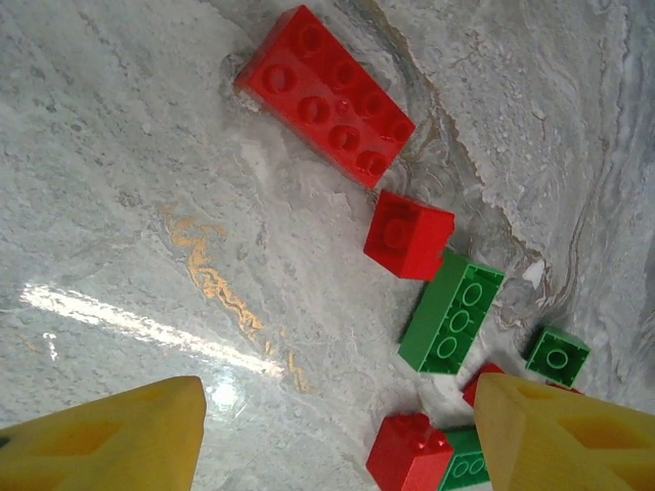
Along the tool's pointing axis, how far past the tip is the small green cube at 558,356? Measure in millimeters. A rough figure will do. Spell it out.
one hundred fifty-four millimetres
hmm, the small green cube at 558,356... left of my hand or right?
right
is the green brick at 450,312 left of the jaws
no
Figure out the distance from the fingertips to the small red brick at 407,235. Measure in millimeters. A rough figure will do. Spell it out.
ninety-one millimetres
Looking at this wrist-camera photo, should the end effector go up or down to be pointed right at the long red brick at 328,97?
up
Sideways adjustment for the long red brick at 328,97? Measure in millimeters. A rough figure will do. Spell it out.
left: four millimetres
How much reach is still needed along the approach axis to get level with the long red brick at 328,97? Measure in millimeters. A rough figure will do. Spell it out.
eighty-two millimetres
